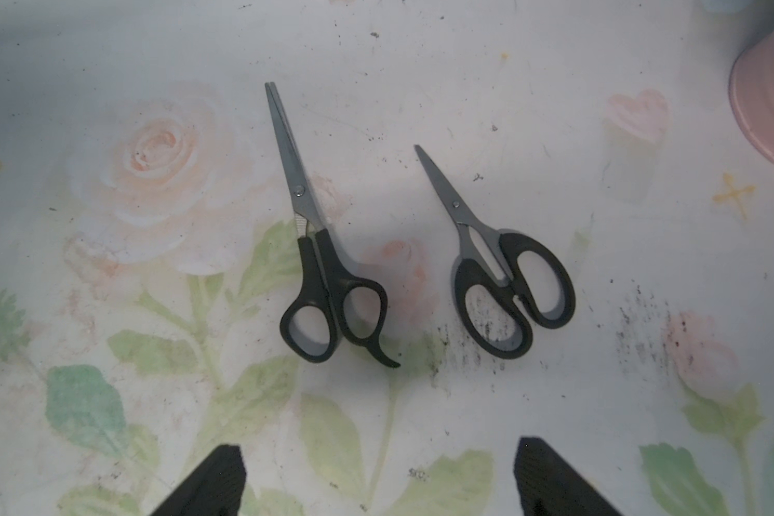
the long black scissors at (329, 281) distance from lens (inches) = 7.1
